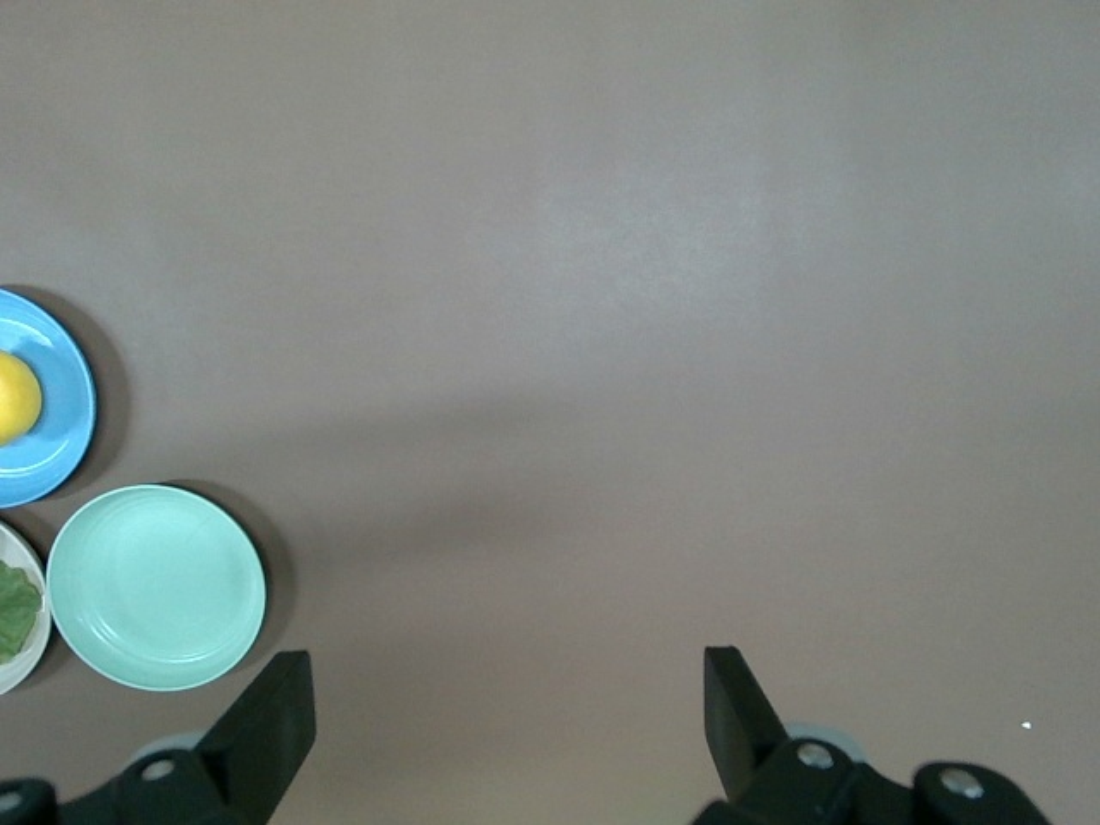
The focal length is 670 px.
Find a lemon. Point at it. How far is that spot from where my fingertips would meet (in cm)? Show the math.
Where the fingertips would meet: at (510, 657), depth ≈ 16.4 cm
Lemon: at (14, 396), depth ≈ 54.5 cm
Forward = object depth − fingertip depth = 54.5 − 16.4 = 38.1 cm
Right of the fingertips ≈ -43.6 cm
Down from the fingertips ≈ -7.6 cm
Distance = √(forward² + right² + down²) = √(38.1² + (-43.6)² + (-7.6)²) = 58.4 cm
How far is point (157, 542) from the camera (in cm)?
60.2
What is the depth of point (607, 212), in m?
0.57
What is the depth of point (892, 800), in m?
0.10
